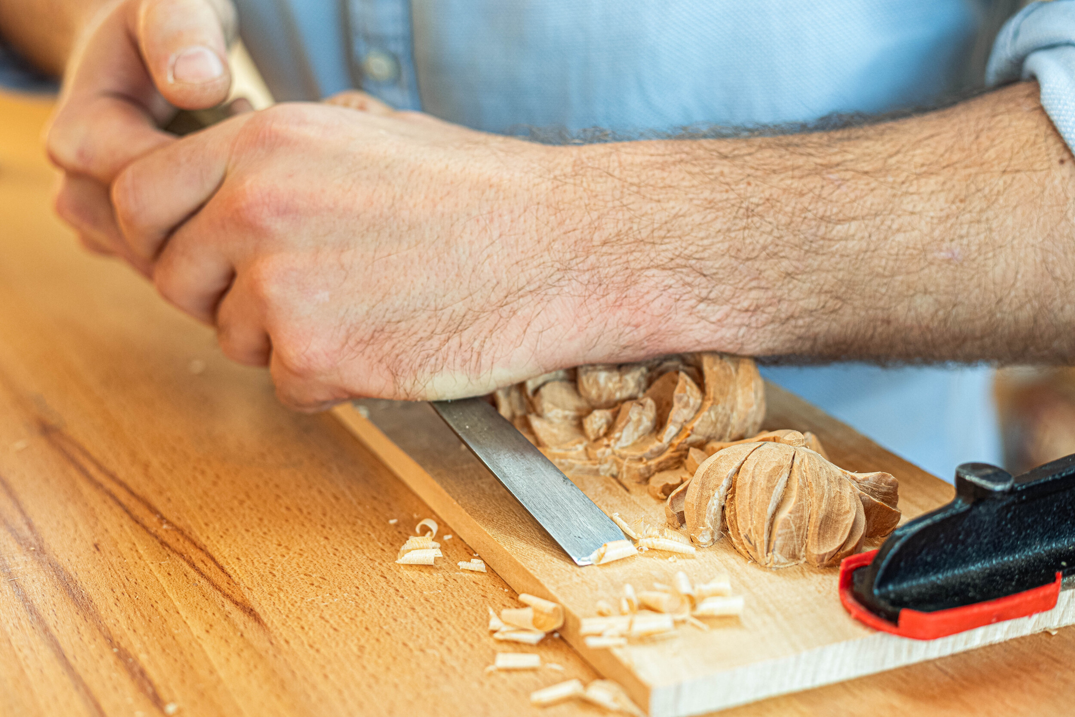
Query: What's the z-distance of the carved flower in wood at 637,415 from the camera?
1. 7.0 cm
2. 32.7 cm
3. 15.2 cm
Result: 2.
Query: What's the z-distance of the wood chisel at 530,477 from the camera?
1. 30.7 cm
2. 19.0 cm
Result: 1.
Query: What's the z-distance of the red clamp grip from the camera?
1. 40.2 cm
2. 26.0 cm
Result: 2.
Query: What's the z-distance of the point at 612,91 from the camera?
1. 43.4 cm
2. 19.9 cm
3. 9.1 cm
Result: 1.
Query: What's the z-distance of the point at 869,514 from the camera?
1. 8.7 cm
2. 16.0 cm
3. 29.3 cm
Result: 3.
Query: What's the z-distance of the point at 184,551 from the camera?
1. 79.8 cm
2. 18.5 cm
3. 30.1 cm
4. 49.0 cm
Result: 3.
